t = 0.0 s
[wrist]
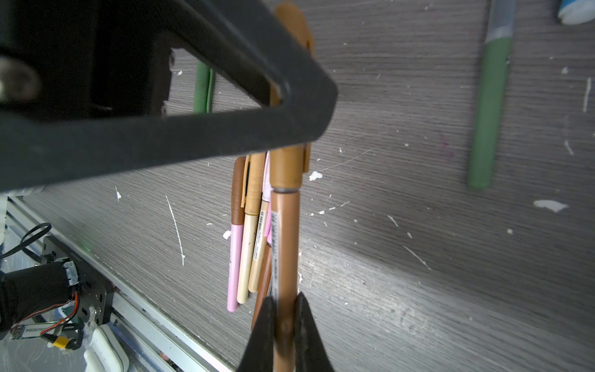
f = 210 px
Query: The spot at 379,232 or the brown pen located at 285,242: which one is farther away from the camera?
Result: The spot at 379,232.
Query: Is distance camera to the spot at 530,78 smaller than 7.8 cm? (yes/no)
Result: No.
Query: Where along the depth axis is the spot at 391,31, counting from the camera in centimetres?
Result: Approximately 14.8 cm.
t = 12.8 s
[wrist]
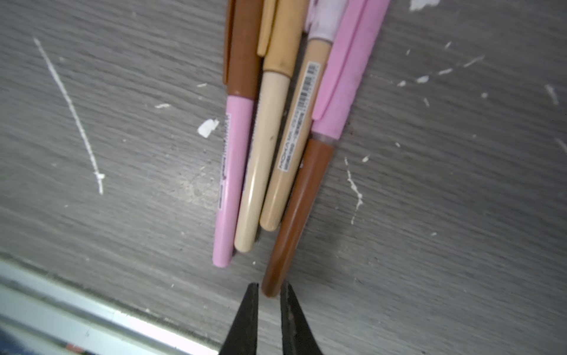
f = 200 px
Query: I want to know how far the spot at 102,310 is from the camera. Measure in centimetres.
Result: Approximately 12.9 cm.
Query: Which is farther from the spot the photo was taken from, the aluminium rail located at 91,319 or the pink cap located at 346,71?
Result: The aluminium rail.
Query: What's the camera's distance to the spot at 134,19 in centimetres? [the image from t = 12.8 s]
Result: Approximately 9.4 cm.
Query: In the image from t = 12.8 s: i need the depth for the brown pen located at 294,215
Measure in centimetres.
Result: Approximately 9.4 cm.
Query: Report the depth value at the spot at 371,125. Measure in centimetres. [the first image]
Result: Approximately 15.4 cm.
